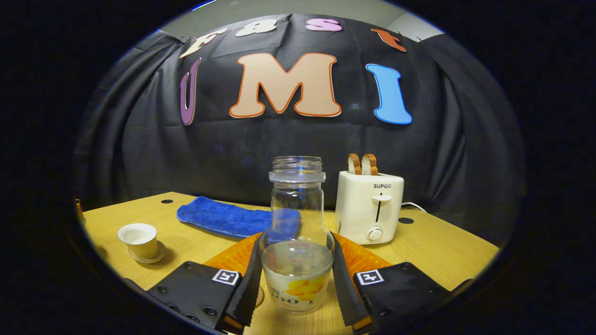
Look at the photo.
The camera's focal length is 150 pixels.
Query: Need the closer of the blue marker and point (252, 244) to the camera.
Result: Blue marker not found
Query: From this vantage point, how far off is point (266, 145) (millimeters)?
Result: 462 mm
